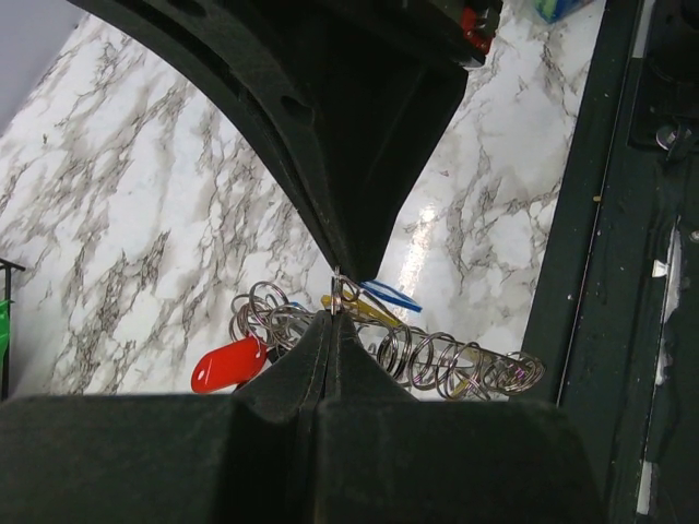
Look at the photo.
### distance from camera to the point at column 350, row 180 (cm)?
13.2 cm

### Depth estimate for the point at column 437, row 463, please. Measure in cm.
3.1 cm

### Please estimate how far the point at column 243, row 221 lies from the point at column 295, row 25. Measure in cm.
37.7 cm

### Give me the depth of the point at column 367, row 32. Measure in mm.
101 mm

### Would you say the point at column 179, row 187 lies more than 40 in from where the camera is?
No

